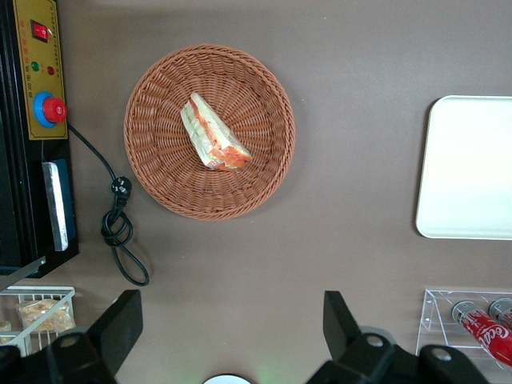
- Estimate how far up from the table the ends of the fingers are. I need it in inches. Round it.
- 17 inches
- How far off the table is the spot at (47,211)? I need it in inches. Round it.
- 4 inches
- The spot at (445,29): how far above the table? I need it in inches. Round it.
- 0 inches
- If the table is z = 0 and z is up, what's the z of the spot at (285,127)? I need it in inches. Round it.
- 2 inches
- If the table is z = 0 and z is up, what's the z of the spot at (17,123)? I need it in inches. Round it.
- 5 inches
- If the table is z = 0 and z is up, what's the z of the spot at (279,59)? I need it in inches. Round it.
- 0 inches
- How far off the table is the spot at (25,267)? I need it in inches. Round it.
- 6 inches
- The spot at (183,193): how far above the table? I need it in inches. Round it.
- 1 inch
